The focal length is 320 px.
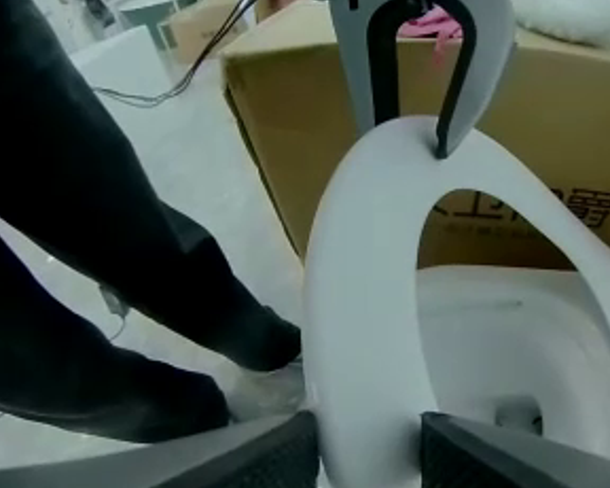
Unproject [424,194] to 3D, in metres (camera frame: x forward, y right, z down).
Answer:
(0.161, 0.063, -0.027)

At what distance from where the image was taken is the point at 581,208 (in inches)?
13.99

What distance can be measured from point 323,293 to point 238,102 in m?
0.367

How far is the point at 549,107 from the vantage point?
0.911 feet

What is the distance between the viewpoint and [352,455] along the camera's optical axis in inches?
3.83

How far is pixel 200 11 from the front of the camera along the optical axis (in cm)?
236.7

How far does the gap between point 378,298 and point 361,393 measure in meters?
0.037

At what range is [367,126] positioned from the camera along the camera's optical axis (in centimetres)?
19.6

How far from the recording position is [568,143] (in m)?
0.297

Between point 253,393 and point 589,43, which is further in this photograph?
point 253,393

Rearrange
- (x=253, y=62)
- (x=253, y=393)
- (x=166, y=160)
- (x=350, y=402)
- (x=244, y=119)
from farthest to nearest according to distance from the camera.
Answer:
(x=166, y=160) → (x=253, y=393) → (x=244, y=119) → (x=253, y=62) → (x=350, y=402)

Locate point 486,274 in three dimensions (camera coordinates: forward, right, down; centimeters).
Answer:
(34.5, 21.7, 3.8)

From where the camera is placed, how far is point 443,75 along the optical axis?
294mm

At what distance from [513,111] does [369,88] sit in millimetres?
233

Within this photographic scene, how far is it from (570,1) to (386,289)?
428mm

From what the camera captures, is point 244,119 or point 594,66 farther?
point 244,119

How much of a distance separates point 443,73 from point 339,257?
282mm

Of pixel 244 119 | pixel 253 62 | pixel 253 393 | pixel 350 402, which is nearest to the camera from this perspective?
pixel 350 402

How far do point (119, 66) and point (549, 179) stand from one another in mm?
2087

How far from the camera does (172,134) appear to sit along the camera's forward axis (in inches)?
70.74

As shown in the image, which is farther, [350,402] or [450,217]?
[450,217]

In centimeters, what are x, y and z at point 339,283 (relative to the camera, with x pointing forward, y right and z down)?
(12.1, 1.3, 1.5)

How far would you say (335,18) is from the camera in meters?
0.173
